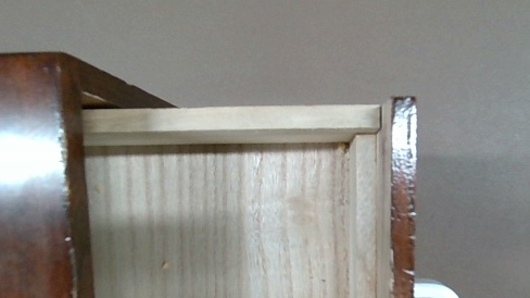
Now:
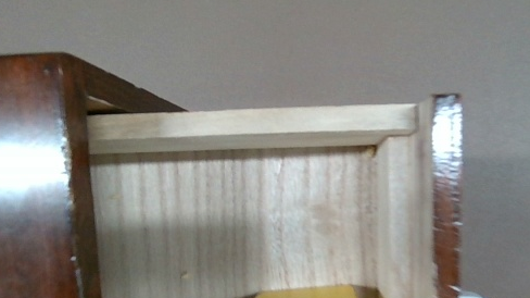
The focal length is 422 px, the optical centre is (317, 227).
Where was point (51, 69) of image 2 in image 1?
[50, 66]
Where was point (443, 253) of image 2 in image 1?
[399, 241]
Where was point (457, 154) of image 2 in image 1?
[413, 152]
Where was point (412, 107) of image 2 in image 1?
[376, 107]
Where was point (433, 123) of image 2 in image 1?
[393, 123]
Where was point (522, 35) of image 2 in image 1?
[498, 41]
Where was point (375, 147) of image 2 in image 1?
[347, 144]
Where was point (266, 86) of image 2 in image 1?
[253, 83]
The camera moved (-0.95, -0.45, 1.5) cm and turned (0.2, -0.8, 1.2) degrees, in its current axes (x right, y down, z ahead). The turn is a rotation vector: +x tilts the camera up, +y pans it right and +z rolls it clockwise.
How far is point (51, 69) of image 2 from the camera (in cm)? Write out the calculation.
Same point in image 1: (50, 66)
Lens distortion: small
Corrected for the turn = (50, 66) rotated by (-0.2, 0.8, -1.2) degrees = (55, 75)
Parallax in y = 75 - 69 = 6 px, too small to triangulate
Depth by eye ~ 11.7 cm
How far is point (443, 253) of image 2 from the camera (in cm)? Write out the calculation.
Same point in image 1: (399, 241)
Lens distortion: small
Corrected for the turn = (399, 241) rotated by (-0.2, 0.8, -1.2) degrees = (405, 241)
Parallax in x = 405 - 443 = -38 px
Pixels from centre = 405 - 317 = 88 px
Depth = (focal length * move right - pixels from centre * move ahead) / parallax = (422 * (-0.95) - 88 * 1.5) / (-38) = (-400.9 - 132) / (-38) = -532.9 / (-38) = 14.0 cm
